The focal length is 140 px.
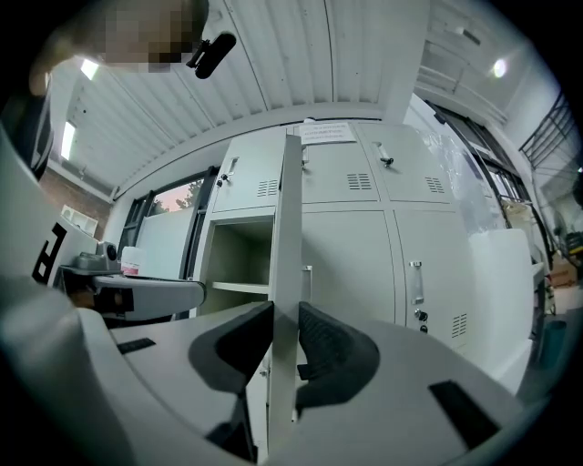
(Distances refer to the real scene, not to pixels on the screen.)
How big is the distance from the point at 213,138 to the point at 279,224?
1.921 metres

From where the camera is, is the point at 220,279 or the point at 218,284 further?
the point at 220,279

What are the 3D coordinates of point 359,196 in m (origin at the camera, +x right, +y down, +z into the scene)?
(0.199, -0.112, 0.360)

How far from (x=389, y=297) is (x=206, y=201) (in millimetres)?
1855

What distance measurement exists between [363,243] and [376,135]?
0.464 metres

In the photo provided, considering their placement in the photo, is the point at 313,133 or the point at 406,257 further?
the point at 313,133

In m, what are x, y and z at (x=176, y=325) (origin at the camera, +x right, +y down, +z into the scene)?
(-0.058, 0.046, 0.051)

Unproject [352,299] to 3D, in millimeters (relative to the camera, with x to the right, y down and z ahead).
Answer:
(146, 149, 284)

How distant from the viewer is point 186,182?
1758 mm

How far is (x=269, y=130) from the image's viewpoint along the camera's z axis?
547 millimetres

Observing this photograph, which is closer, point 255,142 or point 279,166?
point 279,166

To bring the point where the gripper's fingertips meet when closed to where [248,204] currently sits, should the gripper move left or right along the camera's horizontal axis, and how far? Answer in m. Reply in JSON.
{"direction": "left", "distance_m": 0.125}

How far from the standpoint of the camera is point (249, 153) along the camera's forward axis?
514mm

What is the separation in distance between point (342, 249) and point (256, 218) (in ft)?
0.873

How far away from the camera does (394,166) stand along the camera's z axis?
368 millimetres

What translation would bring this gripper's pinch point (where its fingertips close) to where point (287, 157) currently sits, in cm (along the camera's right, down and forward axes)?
(0.5, -13.7, 3.1)

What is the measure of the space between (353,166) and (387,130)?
30.1cm

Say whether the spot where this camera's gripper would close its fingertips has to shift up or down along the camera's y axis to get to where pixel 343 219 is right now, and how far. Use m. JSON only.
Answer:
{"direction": "up", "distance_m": 0.094}

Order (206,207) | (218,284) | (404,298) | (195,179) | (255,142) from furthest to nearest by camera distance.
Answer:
(195,179) → (206,207) → (255,142) → (218,284) → (404,298)

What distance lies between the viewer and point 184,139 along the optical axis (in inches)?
55.83

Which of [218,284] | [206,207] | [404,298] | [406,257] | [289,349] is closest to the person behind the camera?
[289,349]

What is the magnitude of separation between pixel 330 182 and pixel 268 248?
1.649 ft

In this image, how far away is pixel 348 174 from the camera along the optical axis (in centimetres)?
39.0

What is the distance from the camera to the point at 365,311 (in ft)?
0.882

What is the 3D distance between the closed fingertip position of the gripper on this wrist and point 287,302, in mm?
6

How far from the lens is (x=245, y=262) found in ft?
2.343

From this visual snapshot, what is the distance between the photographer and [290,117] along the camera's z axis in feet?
3.847
